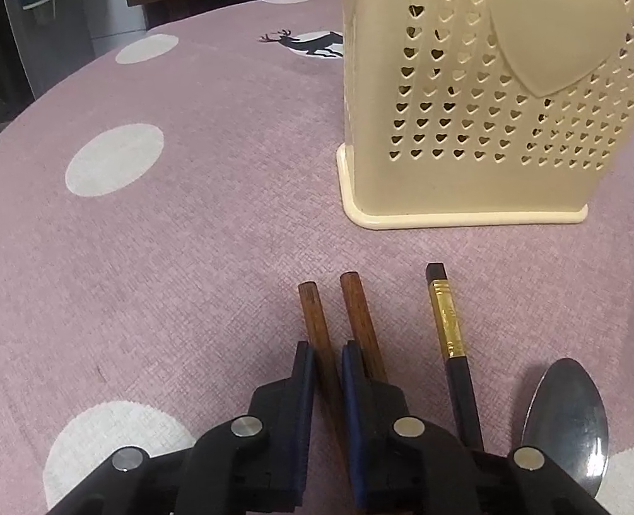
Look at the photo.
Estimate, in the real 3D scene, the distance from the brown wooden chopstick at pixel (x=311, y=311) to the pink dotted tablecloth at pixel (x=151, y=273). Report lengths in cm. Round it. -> about 7 cm
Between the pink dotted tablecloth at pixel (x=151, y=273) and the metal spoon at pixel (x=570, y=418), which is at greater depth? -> the pink dotted tablecloth
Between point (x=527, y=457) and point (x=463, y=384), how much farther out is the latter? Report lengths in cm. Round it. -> about 6 cm
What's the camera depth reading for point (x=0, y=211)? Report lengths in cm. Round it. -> about 19 cm
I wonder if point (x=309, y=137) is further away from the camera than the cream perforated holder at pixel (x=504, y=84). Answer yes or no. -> yes
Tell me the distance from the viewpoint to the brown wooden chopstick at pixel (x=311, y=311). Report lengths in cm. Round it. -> about 14 cm
